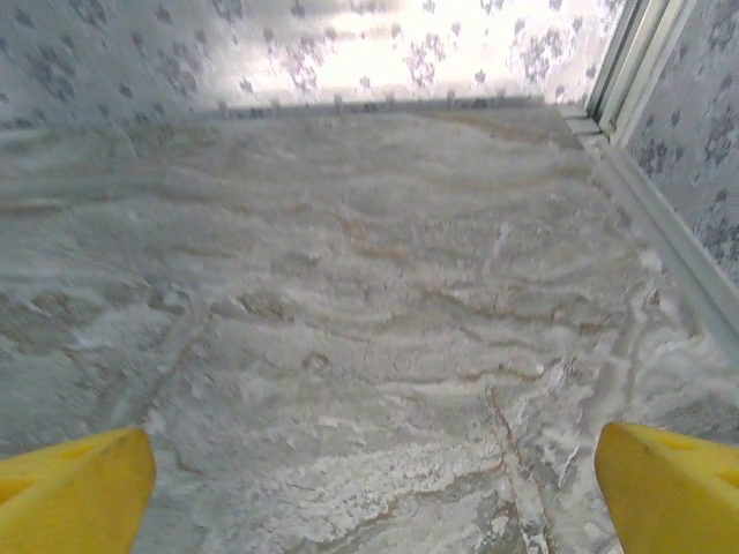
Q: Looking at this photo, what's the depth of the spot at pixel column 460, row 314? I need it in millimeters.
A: About 277 millimeters from the camera.
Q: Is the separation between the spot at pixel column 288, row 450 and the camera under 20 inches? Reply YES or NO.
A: YES.
